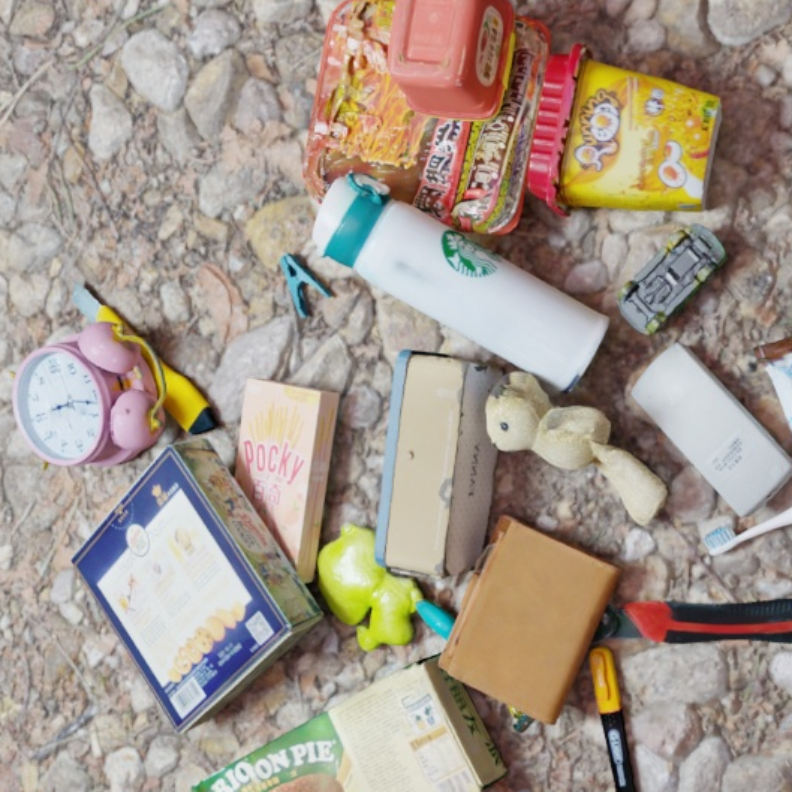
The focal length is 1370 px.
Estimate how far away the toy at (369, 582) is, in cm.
111.0
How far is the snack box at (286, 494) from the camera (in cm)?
112.3
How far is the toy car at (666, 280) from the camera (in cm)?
102.0
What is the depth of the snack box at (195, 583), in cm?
112.5
